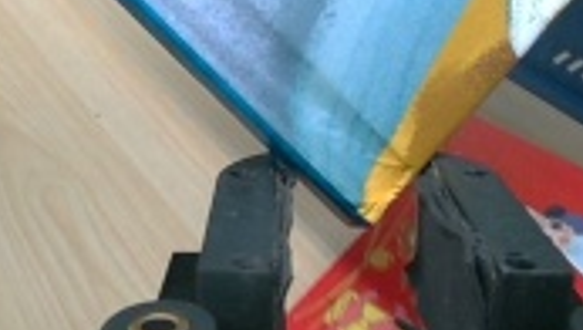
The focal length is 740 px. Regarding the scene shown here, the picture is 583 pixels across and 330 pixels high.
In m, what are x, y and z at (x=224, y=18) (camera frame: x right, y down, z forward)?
(-0.009, -0.021, 0.102)

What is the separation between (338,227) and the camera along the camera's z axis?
10.46 inches

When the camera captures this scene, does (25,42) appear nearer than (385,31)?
No

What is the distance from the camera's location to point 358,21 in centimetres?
10.3

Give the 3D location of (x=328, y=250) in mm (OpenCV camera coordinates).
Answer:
(13, 30, 259)

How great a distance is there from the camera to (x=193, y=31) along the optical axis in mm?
102

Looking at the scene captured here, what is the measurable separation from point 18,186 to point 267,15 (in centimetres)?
23.8

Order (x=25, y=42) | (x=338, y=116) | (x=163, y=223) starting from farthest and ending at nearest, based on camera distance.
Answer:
(x=25, y=42) > (x=163, y=223) > (x=338, y=116)

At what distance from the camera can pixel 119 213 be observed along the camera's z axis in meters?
0.289

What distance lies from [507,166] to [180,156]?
0.139 metres

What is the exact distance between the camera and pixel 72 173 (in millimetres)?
309

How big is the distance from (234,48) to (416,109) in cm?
2.6

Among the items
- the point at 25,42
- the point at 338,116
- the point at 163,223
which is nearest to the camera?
the point at 338,116

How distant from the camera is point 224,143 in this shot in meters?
0.302

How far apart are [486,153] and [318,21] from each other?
0.132 metres

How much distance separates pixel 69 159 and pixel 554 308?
0.271 m

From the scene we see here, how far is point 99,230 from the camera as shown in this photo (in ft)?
0.937

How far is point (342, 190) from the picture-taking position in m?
0.098

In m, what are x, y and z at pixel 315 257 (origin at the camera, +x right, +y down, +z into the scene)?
(0.008, 0.032, 0.258)

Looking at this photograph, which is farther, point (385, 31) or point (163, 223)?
point (163, 223)

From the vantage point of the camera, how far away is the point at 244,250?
77mm

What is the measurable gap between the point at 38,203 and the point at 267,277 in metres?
0.250
